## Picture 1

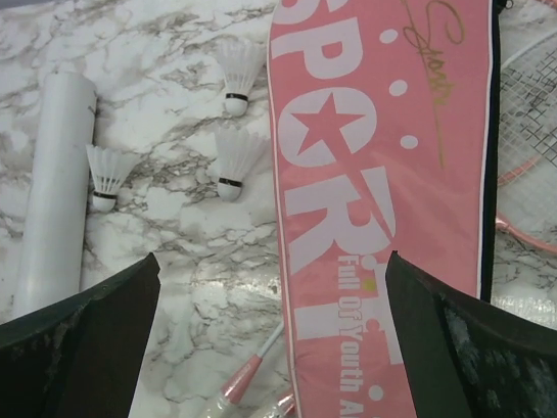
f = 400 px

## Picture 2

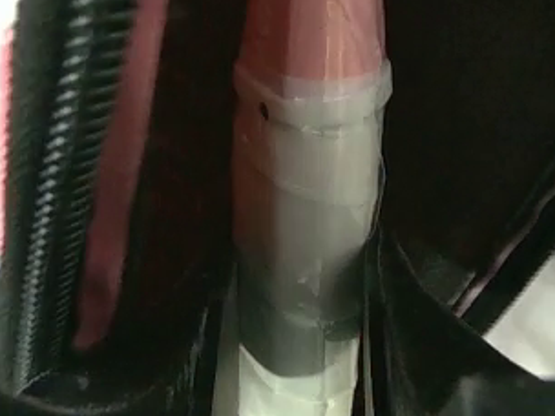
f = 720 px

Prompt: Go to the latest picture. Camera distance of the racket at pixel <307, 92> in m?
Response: 0.098

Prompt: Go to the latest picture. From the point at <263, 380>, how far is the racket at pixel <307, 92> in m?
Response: 0.062

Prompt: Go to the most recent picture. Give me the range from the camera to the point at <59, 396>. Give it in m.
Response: 0.073

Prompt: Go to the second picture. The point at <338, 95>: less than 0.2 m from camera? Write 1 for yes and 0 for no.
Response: 1

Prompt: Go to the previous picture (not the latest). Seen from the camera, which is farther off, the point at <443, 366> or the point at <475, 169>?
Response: point at <475, 169>

